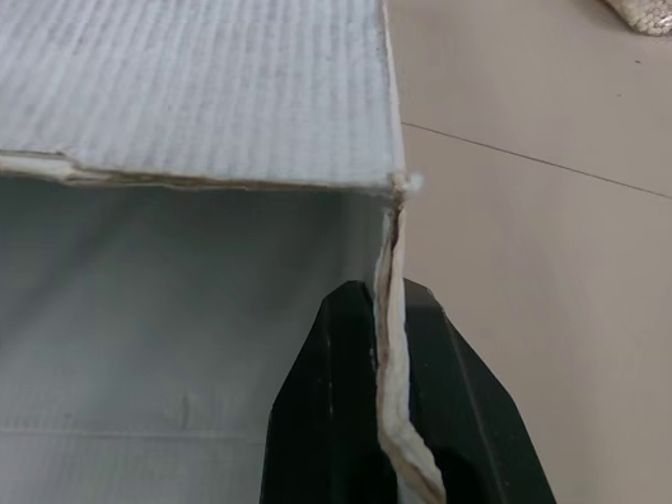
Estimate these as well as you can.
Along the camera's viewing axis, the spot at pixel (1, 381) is 121 mm out.
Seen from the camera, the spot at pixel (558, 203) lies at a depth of 179 mm.
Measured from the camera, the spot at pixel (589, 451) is 123 mm away.
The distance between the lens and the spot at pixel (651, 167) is 195 mm.
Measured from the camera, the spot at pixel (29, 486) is 107 mm away.
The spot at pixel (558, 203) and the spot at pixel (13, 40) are 167 mm apart.
